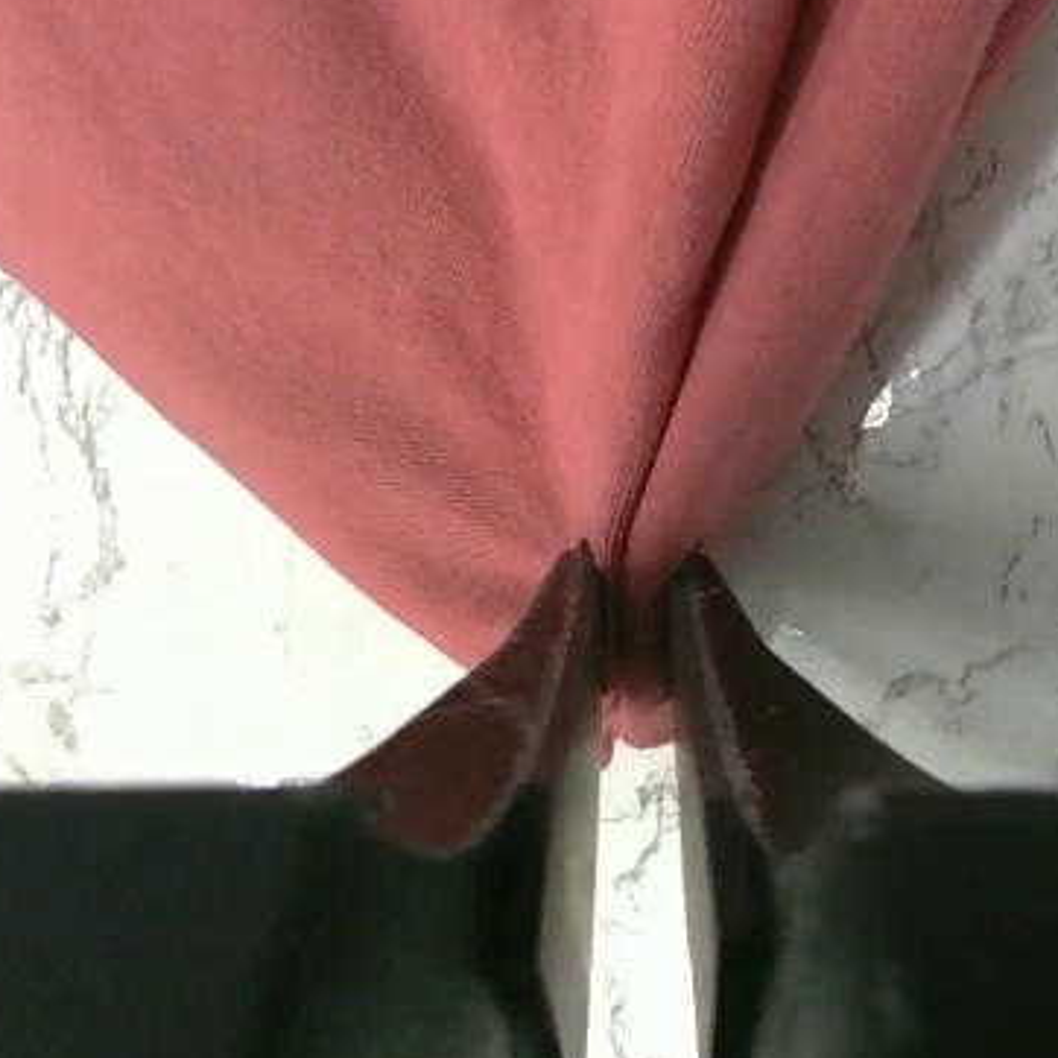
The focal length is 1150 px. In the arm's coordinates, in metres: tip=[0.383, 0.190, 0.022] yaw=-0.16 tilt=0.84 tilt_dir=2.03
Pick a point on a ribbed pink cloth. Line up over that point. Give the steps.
Ribbed pink cloth: pixel (466, 100)
Going straight down, the gripper lands at: (637, 582)
Offset right in the picture: about -0.024 m
Offset up in the picture: about 0.062 m
Picture right, in the arm's axes = (cos(yaw), sin(yaw)) = (cos(-0.16), sin(-0.16)) = (0.987, -0.159)
Picture up, in the arm's axes = (-sin(yaw), cos(yaw)) = (0.159, 0.987)
Move = offset right * picture right + offset up * picture up = -0.024 * (0.987, -0.159) + 0.062 * (0.159, 0.987) = (-0.014, 0.065) m
Target = tip + move = (0.383, 0.190) + (-0.014, 0.065) = (0.369, 0.255) m
Distance to move = sqrt((-0.014)^2 + 0.065^2) = 0.066 m
Already lined up (within 0.02 m)? 0.066 >= 0.02, so no
